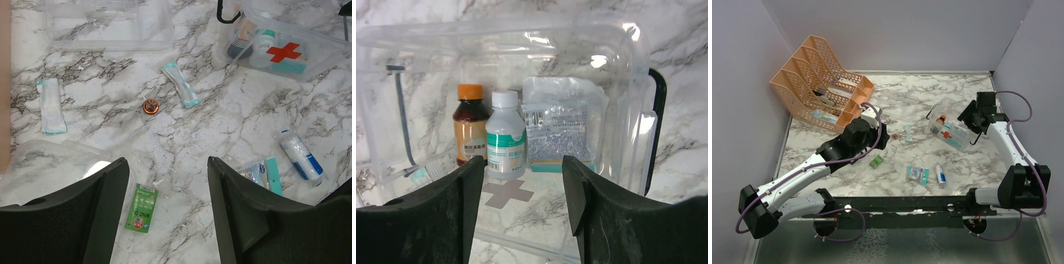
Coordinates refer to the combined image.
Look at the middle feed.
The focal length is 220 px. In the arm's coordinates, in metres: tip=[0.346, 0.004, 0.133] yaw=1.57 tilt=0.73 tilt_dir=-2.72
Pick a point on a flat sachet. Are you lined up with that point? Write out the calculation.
Flat sachet: pixel (562, 126)
Going straight down, the gripper lands at: (555, 130)
Error right in the image ~ 0.007 m
Error up in the image ~ 0.004 m
Image right, in the arm's axes = (cos(yaw), sin(yaw)) = (cos(1.57), sin(1.57)) = (0.001, 1.000)
Image up, in the arm's axes = (-sin(yaw), cos(yaw)) = (-1.000, 0.001)
Move = error right * image right + error up * image up = 0.007 * (0.001, 1.000) + 0.004 * (-1.000, 0.001) = (-0.004, 0.007) m
New position = tip + move = (0.346, 0.004) + (-0.004, 0.007) = (0.342, 0.011) m
Length of the move = sqrt((-0.004)**2 + 0.007**2) = 0.008 m
Lined up (within 0.02 m)? 0.008 < 0.02, so yes
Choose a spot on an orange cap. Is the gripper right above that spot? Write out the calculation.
Orange cap: pixel (470, 91)
Going straight down, the gripper lands at: (555, 130)
Error right in the image ~ -0.095 m
Error up in the image ~ 0.042 m
Image right, in the arm's axes = (cos(yaw), sin(yaw)) = (cos(1.57), sin(1.57)) = (0.001, 1.000)
Image up, in the arm's axes = (-sin(yaw), cos(yaw)) = (-1.000, 0.001)
Move = error right * image right + error up * image up = -0.095 * (0.001, 1.000) + 0.042 * (-1.000, 0.001) = (-0.042, -0.095) m
New position = tip + move = (0.346, 0.004) + (-0.042, -0.095) = (0.304, -0.091) m
Length of the move = sqrt((-0.042)**2 + (-0.095)**2) = 0.104 m
Lined up (within 0.02 m)? 0.104 >= 0.02, so no
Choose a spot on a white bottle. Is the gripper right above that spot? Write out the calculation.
White bottle: pixel (505, 137)
Going straight down, the gripper lands at: (555, 130)
Error right in the image ~ -0.049 m
Error up in the image ~ -0.006 m
Image right, in the arm's axes = (cos(yaw), sin(yaw)) = (cos(1.57), sin(1.57)) = (0.001, 1.000)
Image up, in the arm's axes = (-sin(yaw), cos(yaw)) = (-1.000, 0.001)
Move = error right * image right + error up * image up = -0.049 * (0.001, 1.000) + (-0.006) * (-1.000, 0.001) = (0.006, -0.049) m
New position = tip + move = (0.346, 0.004) + (0.006, -0.049) = (0.352, -0.045) m
Length of the move = sqrt(0.006**2 + (-0.049)**2) = 0.049 m
Lined up (within 0.02 m)? 0.049 >= 0.02, so no
